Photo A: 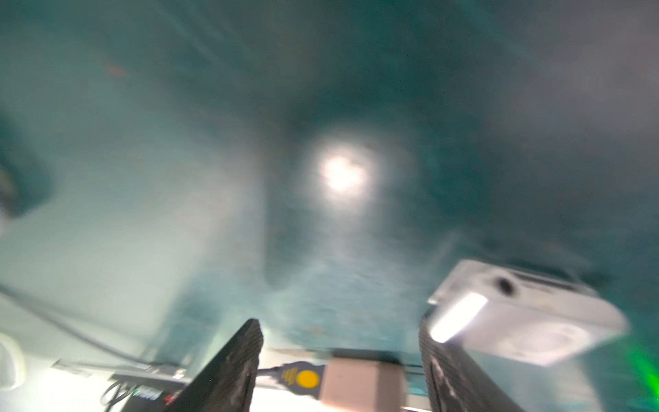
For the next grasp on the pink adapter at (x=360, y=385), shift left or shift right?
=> right
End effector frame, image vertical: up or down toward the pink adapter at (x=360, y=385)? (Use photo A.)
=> down
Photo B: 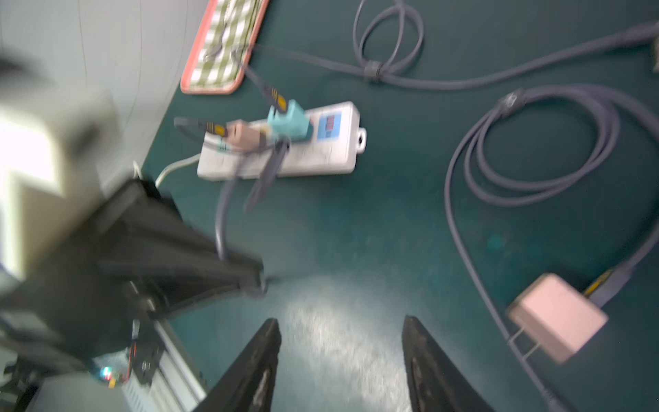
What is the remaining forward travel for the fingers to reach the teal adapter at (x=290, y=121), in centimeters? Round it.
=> about 23 cm
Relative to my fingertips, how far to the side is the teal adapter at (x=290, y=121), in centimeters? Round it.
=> left: 6 cm
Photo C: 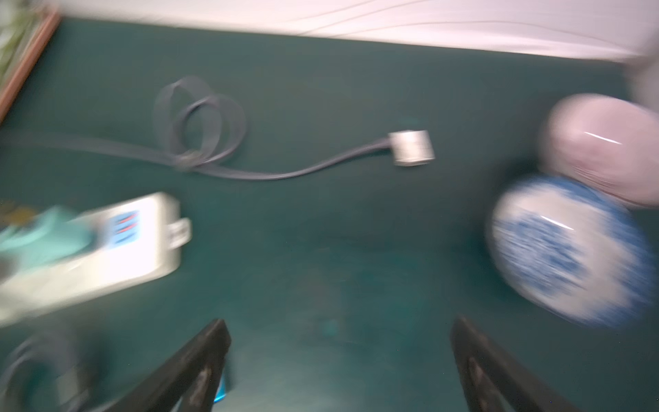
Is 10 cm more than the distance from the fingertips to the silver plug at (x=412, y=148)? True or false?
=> false
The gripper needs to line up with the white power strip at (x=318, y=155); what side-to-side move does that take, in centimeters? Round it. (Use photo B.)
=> left: 3 cm
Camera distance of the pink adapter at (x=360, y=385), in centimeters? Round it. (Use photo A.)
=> about 12 cm
